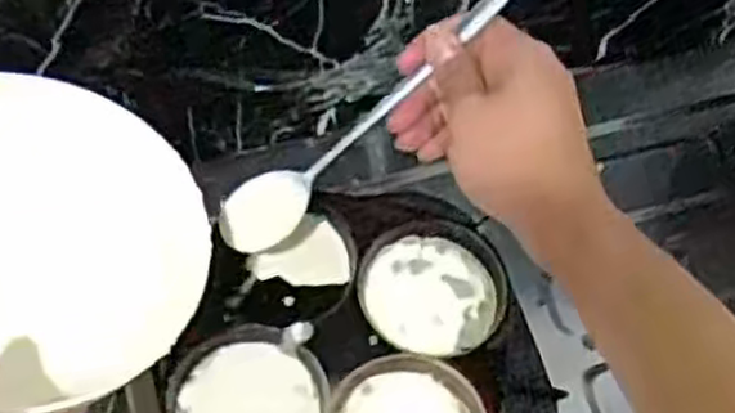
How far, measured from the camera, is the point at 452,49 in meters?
0.508

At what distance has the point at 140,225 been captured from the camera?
508 millimetres

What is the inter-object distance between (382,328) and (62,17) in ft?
0.829

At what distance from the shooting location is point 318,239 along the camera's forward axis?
1.969 ft

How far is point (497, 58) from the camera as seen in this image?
19.46 inches

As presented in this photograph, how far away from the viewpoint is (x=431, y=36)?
512 millimetres

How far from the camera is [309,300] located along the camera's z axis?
1.900 ft

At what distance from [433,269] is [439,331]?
0.040 metres

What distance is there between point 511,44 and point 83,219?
238mm

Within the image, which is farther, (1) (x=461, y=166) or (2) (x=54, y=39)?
(2) (x=54, y=39)

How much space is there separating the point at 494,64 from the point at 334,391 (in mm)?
200

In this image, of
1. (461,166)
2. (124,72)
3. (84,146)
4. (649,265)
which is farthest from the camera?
(124,72)

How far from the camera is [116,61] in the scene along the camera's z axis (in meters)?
0.569

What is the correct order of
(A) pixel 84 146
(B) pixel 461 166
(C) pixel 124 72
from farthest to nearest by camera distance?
(C) pixel 124 72
(A) pixel 84 146
(B) pixel 461 166

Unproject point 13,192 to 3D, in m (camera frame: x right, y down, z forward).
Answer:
(-0.186, -0.007, 0.511)

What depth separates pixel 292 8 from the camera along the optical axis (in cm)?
59.7

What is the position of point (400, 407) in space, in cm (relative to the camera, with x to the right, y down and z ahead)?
(1.9, 11.4, 55.2)

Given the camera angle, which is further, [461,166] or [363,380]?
[363,380]

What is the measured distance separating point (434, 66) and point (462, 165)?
0.073 metres

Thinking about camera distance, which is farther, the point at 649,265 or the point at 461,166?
the point at 461,166

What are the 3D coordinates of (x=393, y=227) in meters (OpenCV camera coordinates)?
(0.016, 0.013, 0.601)

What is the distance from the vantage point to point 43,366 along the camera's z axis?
475mm

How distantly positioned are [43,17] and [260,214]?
0.158 m
